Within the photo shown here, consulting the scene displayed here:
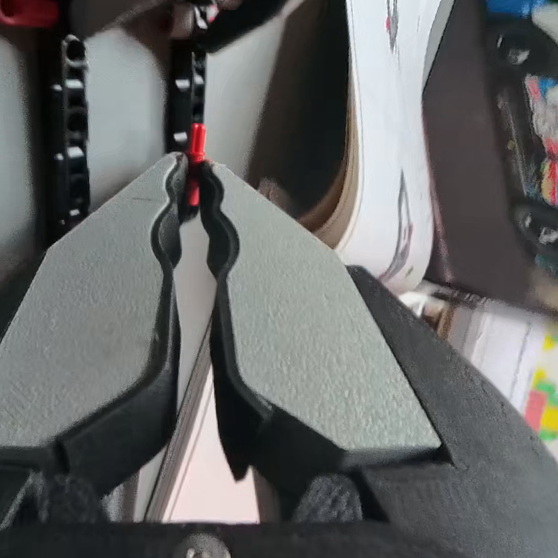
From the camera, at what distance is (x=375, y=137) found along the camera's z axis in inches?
8.73

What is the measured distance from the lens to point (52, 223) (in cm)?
11.7

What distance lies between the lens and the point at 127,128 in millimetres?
134

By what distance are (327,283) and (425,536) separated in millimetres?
42

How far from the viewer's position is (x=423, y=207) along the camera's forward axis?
331mm

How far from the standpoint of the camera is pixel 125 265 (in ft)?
0.301

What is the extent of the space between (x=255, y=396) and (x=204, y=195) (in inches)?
2.51

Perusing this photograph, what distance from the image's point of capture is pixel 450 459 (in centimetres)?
7.1

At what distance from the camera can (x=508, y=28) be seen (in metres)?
0.417

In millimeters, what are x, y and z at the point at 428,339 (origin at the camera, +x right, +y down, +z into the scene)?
(22, 8, 87)

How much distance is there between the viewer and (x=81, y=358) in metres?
0.074

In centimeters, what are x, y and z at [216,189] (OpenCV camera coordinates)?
(-1.5, -2.2, 11.8)

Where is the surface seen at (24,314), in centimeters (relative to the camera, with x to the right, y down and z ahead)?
(-4.2, 0.5, 7.9)

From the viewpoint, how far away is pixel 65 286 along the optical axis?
0.280ft
